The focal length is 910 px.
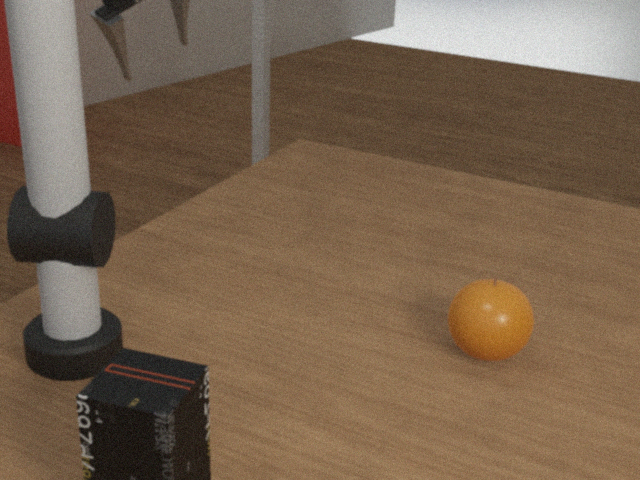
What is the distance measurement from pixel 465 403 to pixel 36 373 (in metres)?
0.399

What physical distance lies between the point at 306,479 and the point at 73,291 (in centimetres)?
27.5

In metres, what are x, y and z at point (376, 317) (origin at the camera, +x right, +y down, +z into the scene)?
(0.060, 0.083, 0.979)

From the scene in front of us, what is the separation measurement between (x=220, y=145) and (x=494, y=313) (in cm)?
287.0

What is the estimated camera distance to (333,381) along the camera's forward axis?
866 millimetres

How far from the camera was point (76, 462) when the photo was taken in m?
0.747

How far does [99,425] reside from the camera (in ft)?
2.082

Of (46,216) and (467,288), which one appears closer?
(46,216)

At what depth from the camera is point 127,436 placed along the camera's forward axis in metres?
0.631

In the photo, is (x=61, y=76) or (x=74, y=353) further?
(x=74, y=353)

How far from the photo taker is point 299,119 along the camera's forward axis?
3988 mm

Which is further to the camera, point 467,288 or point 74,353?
point 467,288

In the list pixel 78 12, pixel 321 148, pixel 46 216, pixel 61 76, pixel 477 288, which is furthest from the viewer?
pixel 78 12

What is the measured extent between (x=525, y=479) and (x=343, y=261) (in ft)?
1.361

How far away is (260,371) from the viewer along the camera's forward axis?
877mm

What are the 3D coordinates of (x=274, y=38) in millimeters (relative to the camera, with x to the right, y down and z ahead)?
(-245, -1086, 4933)

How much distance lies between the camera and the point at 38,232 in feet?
2.617

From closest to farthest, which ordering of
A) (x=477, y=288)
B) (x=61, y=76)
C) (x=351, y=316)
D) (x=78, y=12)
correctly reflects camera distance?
(x=61, y=76)
(x=477, y=288)
(x=351, y=316)
(x=78, y=12)

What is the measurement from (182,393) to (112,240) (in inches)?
10.37

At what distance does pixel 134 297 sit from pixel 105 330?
134 mm

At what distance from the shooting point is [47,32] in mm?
727

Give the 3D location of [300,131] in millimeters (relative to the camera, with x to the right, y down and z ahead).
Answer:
(-82, -455, 3839)

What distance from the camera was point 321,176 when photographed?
1.353m
